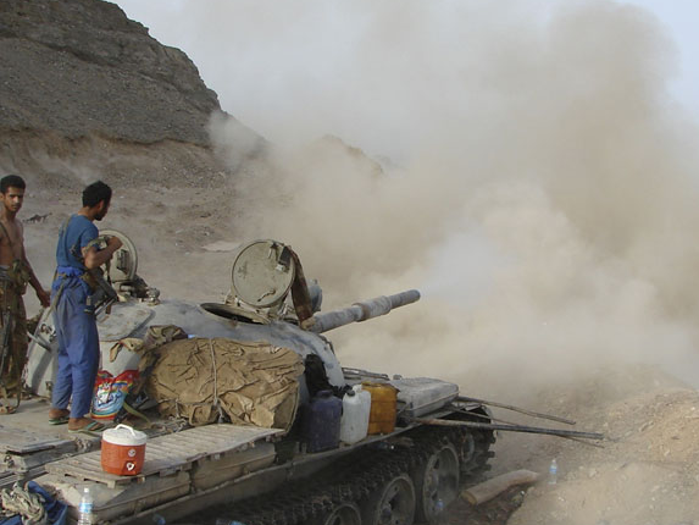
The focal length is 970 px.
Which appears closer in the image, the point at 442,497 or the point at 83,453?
the point at 83,453

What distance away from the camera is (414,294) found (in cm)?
1165

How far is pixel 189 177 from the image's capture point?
1105 inches

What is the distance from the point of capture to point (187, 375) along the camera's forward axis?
22.0ft

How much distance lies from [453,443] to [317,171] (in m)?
18.1

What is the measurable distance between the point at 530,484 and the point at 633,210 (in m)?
10.6

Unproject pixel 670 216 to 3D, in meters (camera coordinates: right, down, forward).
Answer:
(6.26, -0.89, 19.15)

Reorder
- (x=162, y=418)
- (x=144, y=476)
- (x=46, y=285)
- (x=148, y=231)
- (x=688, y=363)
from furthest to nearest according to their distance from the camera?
(x=148, y=231)
(x=46, y=285)
(x=688, y=363)
(x=162, y=418)
(x=144, y=476)

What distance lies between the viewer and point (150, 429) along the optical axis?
6306mm

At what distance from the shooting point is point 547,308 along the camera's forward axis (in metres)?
15.9

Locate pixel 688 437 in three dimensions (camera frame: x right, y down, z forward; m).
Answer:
(3.31, 1.71, 9.48)

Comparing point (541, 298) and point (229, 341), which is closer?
point (229, 341)

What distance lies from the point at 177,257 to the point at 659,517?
1573cm

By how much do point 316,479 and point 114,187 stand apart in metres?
19.2

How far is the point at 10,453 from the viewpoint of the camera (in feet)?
18.0

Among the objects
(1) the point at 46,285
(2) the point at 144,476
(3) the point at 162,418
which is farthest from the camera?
(1) the point at 46,285

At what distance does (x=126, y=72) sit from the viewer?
31318mm

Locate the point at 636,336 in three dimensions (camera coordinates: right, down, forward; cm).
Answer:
(452, 117, 1535)

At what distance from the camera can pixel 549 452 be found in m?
10.7

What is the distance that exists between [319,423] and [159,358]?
1256 mm

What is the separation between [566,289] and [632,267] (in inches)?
104

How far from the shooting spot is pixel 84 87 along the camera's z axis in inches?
1137
